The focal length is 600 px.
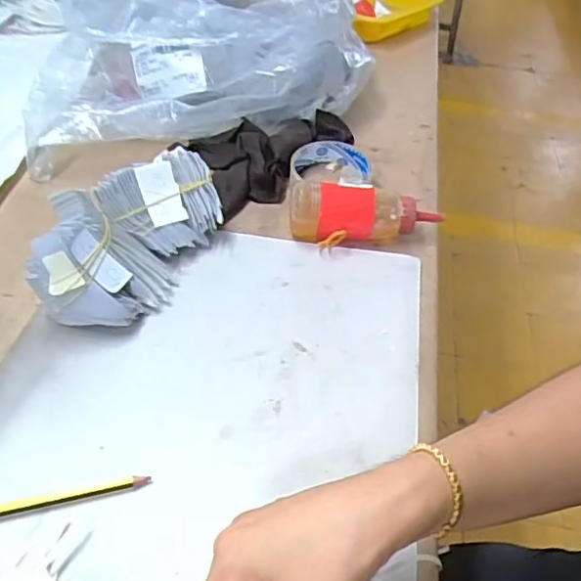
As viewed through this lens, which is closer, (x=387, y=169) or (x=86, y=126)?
(x=86, y=126)

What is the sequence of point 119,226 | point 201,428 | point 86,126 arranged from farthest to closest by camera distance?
point 86,126 > point 119,226 > point 201,428

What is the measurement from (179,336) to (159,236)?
0.099 m

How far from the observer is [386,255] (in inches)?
21.37

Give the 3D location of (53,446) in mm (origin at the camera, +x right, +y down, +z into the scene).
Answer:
(-152, 100, 386)

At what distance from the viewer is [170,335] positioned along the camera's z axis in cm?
46.5

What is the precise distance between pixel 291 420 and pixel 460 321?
121.7cm

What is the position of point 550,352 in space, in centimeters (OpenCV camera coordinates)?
(66.4, 15.9, 153.8)

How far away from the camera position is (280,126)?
26.63 inches

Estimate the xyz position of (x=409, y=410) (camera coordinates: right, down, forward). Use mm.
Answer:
(85, 86, 430)

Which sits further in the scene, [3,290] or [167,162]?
[167,162]

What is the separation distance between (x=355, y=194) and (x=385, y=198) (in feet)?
0.091

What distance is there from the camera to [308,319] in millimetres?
491

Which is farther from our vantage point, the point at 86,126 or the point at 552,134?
the point at 552,134

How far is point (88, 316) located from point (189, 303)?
0.083 metres

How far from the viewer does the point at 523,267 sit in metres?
1.715

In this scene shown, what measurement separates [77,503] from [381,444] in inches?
7.72

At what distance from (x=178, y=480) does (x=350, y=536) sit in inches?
5.67

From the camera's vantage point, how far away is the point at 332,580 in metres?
0.269

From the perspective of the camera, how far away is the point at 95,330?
459 mm

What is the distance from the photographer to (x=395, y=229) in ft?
1.799

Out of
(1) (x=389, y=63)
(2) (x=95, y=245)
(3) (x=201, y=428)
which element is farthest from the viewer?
(1) (x=389, y=63)

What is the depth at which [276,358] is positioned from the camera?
457 mm
